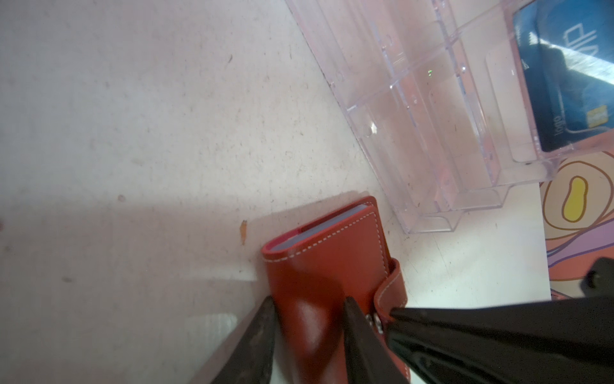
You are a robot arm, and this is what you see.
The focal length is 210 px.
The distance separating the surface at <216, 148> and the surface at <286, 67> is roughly 0.055 m.
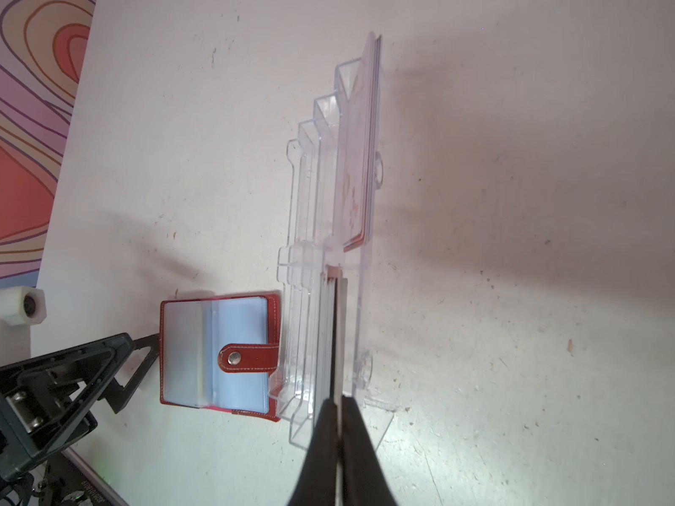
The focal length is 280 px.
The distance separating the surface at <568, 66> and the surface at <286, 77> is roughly 0.232 m.
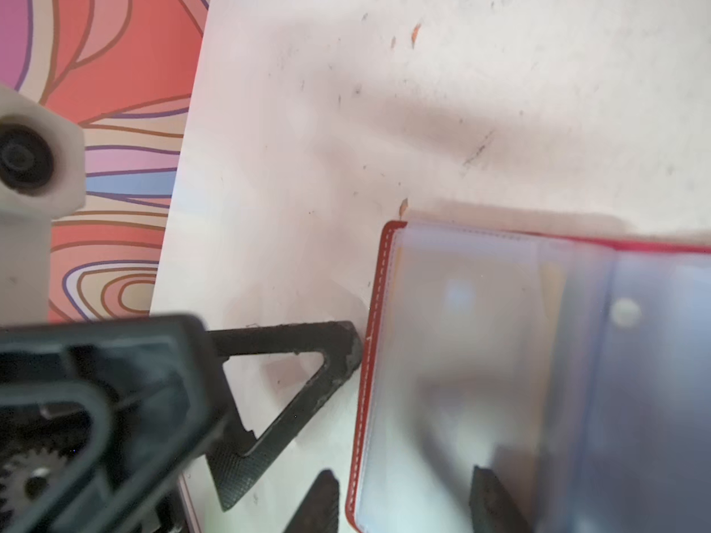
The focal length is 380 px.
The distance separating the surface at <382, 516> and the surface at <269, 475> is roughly 0.090 m.
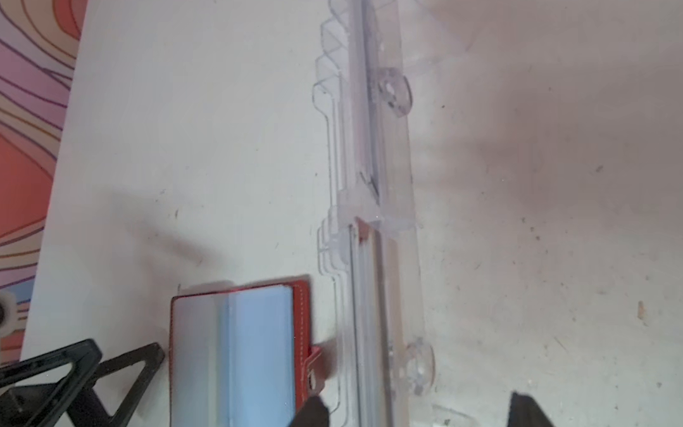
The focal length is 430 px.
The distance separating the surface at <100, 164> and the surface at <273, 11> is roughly 0.296 m.
